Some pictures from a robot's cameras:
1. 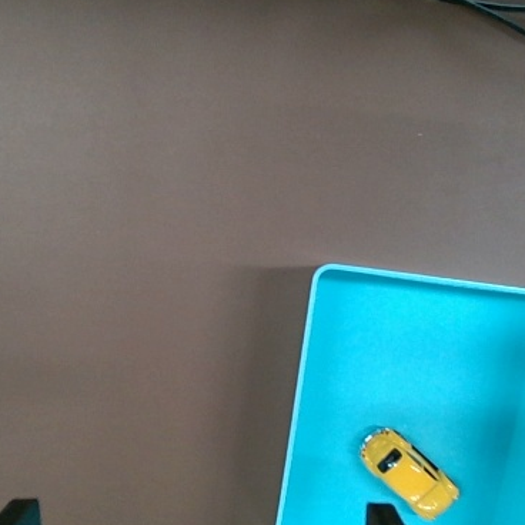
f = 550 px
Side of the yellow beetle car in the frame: right.
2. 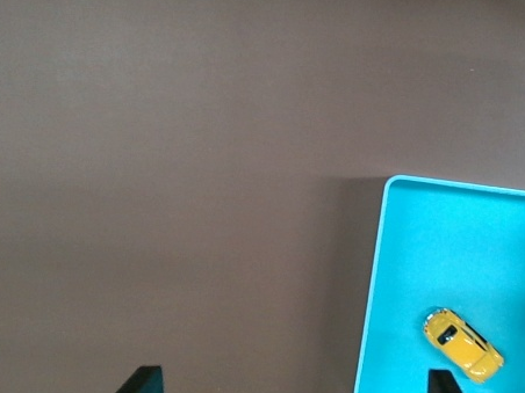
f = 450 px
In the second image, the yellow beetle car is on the right.
